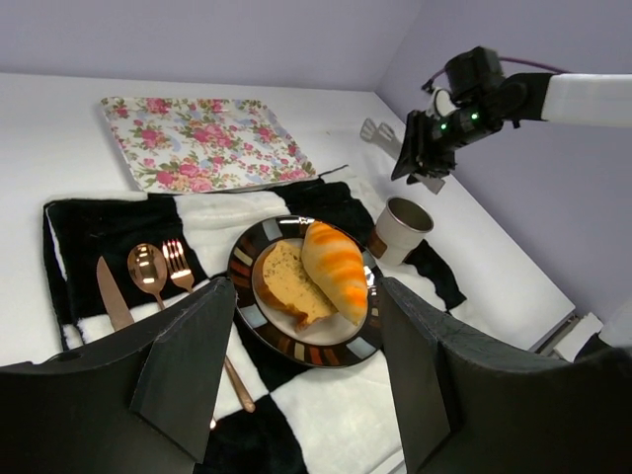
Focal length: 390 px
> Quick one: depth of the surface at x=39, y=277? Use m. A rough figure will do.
0.38 m
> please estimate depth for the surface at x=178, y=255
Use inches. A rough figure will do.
18 in
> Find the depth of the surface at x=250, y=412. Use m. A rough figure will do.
0.38 m
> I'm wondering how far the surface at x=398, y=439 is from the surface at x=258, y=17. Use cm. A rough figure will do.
71 cm
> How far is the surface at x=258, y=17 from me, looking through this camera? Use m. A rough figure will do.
0.69 m
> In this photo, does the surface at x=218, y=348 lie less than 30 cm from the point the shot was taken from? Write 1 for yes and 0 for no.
1
